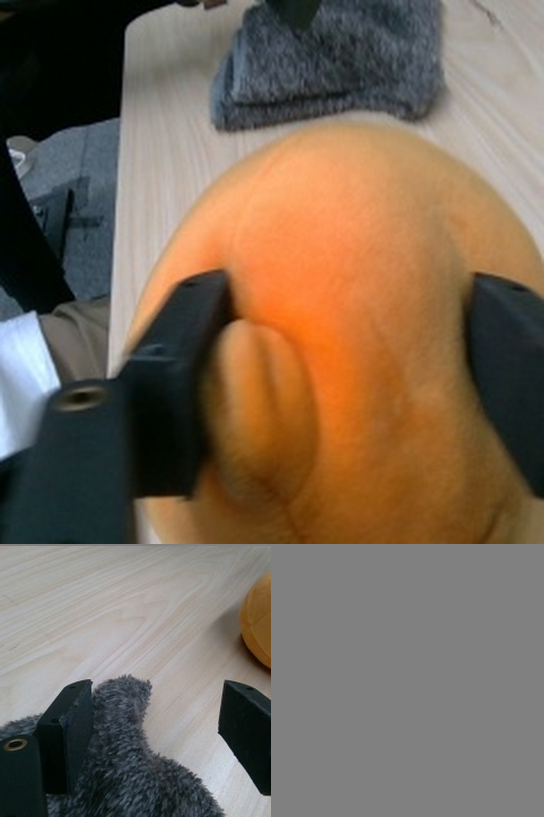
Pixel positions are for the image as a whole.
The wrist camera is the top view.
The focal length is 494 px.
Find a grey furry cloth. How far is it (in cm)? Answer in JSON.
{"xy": [330, 55], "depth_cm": 28.3}
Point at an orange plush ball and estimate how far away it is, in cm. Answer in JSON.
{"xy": [352, 318], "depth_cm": 8.5}
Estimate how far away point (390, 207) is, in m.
0.093
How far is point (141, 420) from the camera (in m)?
0.068
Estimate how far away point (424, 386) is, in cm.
8.5
